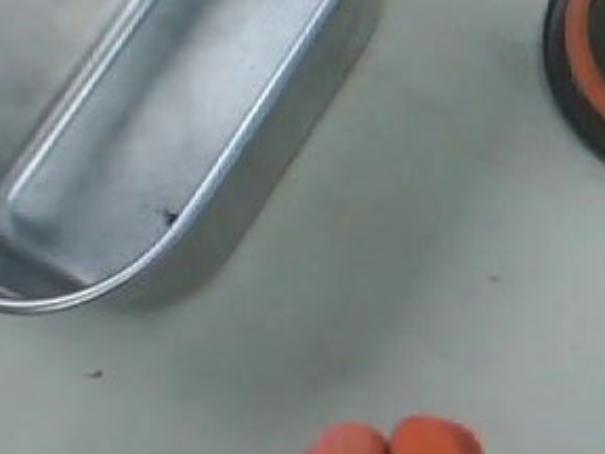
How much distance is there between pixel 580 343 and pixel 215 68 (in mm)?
127

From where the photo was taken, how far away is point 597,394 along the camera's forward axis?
25.0 centimetres

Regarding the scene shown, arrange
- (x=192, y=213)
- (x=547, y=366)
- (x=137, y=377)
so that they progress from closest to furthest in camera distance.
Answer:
(x=192, y=213), (x=547, y=366), (x=137, y=377)

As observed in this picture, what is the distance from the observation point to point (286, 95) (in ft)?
0.767

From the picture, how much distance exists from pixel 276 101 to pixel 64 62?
0.306ft

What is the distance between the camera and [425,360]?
0.858 ft

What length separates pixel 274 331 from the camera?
0.272m

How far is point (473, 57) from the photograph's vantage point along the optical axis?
28.2 centimetres

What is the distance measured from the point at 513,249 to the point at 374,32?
7.4 cm

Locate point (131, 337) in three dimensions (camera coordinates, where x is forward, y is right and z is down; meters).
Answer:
(0.280, -0.045, 0.029)

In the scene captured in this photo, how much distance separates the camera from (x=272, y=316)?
0.273m

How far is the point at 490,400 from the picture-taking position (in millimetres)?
255

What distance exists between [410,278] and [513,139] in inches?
1.83

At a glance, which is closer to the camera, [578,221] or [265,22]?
[578,221]

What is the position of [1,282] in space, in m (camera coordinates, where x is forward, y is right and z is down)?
(0.261, -0.073, 0.014)

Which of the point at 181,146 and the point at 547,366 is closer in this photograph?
the point at 547,366

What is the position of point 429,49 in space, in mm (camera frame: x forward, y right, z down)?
(285, 35, -49)

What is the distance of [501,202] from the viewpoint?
269 millimetres

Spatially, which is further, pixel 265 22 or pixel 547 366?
pixel 265 22

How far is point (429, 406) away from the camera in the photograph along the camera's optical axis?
0.846 ft

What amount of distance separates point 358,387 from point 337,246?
3.8 centimetres

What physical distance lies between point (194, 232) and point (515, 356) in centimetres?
8.6

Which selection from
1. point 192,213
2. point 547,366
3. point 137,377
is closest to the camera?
point 192,213
